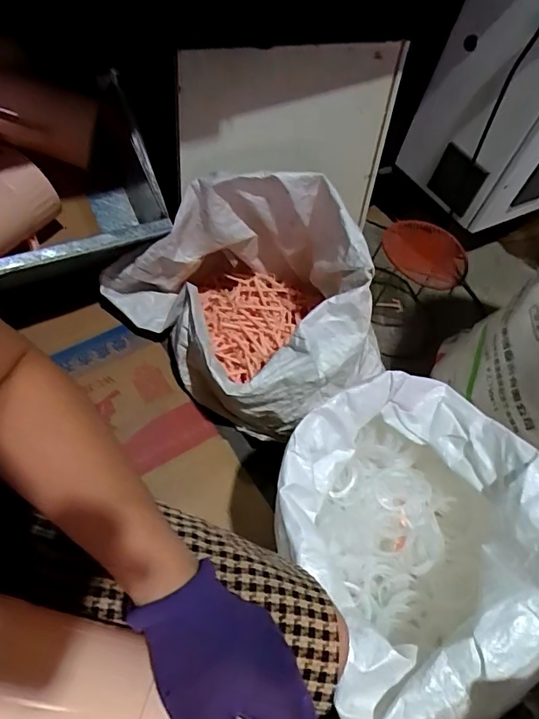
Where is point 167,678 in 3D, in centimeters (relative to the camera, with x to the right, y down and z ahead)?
(-5.8, 18.1, 28.5)

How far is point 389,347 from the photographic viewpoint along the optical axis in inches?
52.86

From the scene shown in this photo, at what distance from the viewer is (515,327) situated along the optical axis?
87.5 centimetres

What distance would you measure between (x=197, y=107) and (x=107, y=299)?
1.376 ft

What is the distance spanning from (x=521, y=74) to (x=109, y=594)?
134.2 cm

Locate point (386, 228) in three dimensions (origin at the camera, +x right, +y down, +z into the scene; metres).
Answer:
(0.371, -0.416, 1.592)

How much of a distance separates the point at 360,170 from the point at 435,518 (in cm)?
90.8

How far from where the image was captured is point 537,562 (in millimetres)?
556

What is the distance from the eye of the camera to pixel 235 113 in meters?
1.017

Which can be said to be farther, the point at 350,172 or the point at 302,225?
the point at 350,172

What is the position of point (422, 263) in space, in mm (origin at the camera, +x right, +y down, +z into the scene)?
(494, -310, 1628)

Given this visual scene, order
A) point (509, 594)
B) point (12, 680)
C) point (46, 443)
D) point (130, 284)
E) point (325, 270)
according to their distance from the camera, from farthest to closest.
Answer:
1. point (130, 284)
2. point (325, 270)
3. point (509, 594)
4. point (46, 443)
5. point (12, 680)

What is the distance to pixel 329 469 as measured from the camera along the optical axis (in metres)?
0.669

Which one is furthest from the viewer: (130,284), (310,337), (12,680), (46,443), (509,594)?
(130,284)

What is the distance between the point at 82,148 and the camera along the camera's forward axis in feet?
3.153

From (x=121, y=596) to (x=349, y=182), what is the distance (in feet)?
3.946

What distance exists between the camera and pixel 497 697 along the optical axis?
50.6 centimetres

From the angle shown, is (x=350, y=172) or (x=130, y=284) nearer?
(x=130, y=284)

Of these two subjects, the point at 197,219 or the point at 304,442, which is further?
the point at 197,219

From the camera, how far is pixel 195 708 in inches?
11.06

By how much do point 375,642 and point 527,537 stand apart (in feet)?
0.694

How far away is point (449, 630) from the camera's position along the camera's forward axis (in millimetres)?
617

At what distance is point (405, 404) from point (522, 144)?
2.991ft
